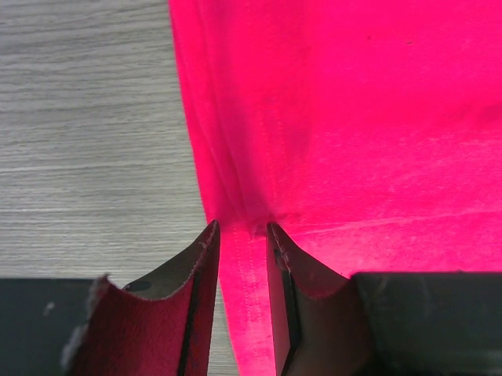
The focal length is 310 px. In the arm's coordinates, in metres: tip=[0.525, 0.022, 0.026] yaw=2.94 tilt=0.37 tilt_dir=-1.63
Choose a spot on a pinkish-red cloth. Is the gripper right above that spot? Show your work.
Pinkish-red cloth: pixel (343, 119)
Where the gripper would land: (245, 221)
Error right in the picture ≈ 0.040 m
Error up in the picture ≈ 0.052 m
Picture right, in the arm's axes = (cos(yaw), sin(yaw)) = (cos(2.94), sin(2.94)) = (-0.980, 0.200)
Picture up, in the arm's axes = (-sin(yaw), cos(yaw)) = (-0.200, -0.980)
Move = error right × picture right + error up × picture up = 0.040 × (-0.980, 0.200) + 0.052 × (-0.200, -0.980) = (-0.050, -0.043) m
Target = tip + move = (0.525, 0.022) + (-0.050, -0.043) = (0.475, -0.021) m
Length of the move = √((-0.050)² + (-0.043)²) = 0.066 m
Lined up (within 0.02 m)? 0.066 ≥ 0.02, so no
